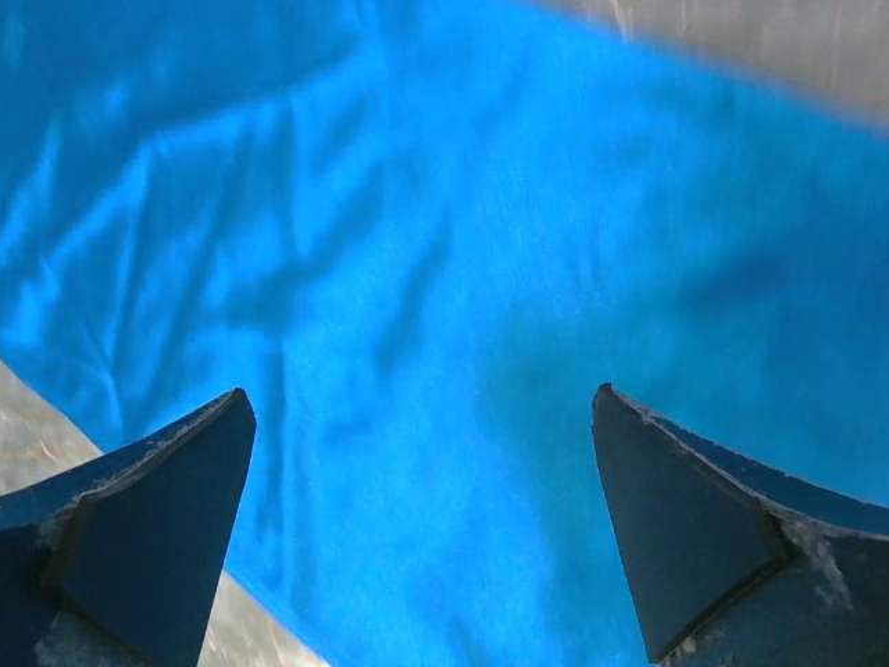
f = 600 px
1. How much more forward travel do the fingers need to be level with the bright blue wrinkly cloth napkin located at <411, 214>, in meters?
0.079m.
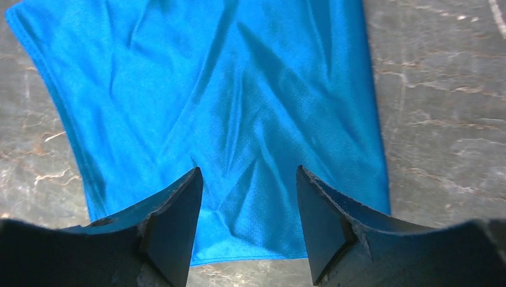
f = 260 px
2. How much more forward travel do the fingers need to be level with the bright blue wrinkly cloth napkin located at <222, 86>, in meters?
0.070m.
